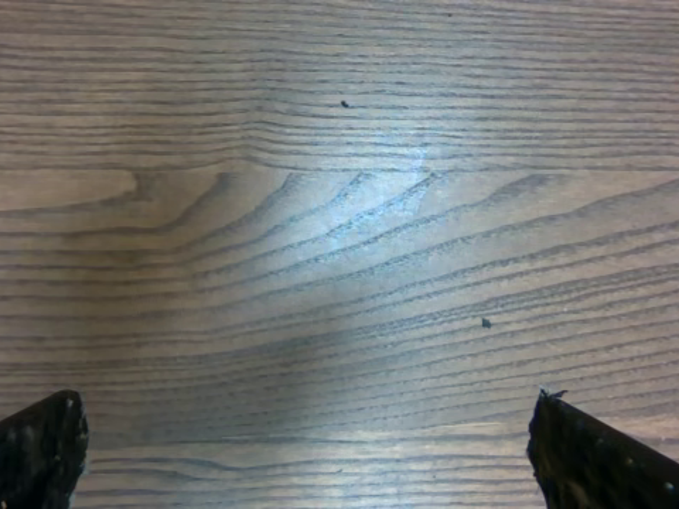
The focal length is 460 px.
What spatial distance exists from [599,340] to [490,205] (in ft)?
0.285

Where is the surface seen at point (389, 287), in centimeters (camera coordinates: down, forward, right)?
(1.5, 21.4, 2.3)

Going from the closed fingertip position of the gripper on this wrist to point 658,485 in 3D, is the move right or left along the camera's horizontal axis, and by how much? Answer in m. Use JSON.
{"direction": "right", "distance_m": 0.050}

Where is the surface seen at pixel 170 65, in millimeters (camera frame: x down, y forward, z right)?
(-82, 194, -73)

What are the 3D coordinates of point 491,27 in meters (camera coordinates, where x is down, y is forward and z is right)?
(-0.104, 0.214, 0.069)

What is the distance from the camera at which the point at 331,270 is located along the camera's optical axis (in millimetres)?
209

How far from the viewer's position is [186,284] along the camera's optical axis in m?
0.200

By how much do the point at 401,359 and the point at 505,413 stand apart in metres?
0.059

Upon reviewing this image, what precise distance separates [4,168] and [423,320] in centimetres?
19.6

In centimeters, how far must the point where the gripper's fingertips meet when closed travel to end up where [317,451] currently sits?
13.2

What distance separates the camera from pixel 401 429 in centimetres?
21.9

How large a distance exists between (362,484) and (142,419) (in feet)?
0.350

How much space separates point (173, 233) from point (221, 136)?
1.88 inches

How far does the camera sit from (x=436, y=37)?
21.0 cm

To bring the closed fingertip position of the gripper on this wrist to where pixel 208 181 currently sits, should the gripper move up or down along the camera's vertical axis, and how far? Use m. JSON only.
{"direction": "up", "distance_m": 0.066}

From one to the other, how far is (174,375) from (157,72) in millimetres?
133

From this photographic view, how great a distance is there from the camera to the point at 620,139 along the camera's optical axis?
22.6 centimetres

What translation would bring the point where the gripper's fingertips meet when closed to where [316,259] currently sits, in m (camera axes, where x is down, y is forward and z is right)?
(-0.032, 0.113, -0.005)

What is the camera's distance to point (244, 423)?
20.8 cm

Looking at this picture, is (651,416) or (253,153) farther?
(651,416)

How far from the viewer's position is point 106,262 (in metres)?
0.195

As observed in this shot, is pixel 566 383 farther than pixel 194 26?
Yes

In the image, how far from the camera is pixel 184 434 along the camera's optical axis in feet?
0.669

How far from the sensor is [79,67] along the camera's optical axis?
0.619 ft
